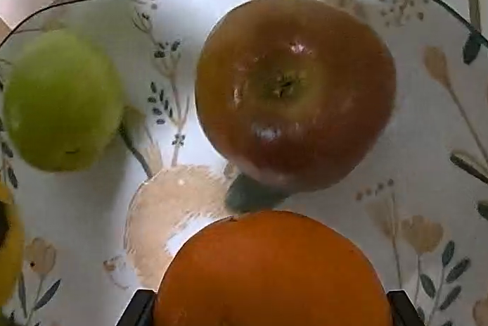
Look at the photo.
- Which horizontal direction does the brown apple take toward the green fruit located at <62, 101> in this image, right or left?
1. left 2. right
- 1
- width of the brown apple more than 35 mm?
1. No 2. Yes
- 2
